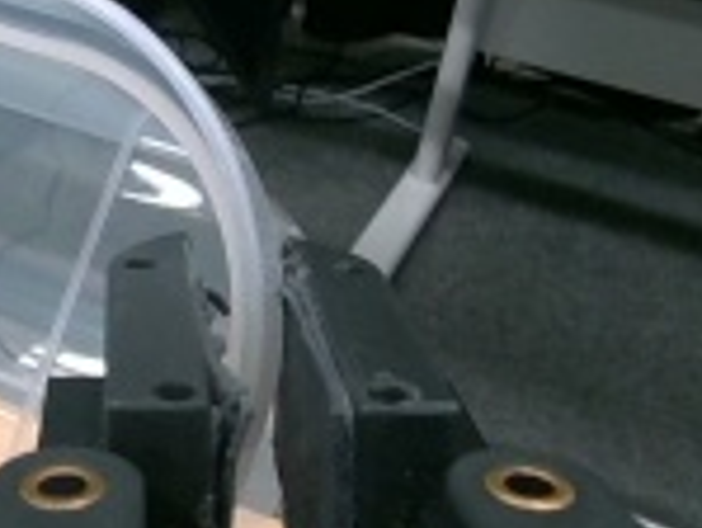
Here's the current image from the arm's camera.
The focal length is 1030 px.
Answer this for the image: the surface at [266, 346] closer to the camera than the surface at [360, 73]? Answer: Yes.
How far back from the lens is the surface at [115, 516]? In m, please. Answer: 0.07 meters.
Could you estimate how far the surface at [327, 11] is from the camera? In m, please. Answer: 1.95 meters.
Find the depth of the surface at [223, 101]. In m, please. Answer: 1.77 meters.
